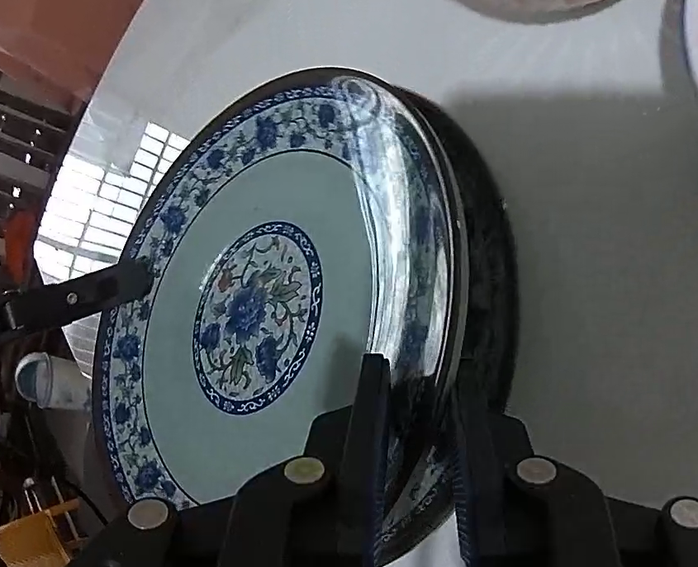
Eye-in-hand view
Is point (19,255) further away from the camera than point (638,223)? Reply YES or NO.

YES

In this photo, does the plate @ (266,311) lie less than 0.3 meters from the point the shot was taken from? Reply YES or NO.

YES

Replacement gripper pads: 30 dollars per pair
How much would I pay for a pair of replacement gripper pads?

30 dollars

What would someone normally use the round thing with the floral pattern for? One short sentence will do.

It is normally used for serving or eating food.

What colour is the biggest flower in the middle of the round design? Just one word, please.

Blue

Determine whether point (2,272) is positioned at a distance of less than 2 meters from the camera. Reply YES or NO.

NO

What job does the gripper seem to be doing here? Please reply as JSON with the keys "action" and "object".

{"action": "gripping by the edge", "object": "patterned plate"}

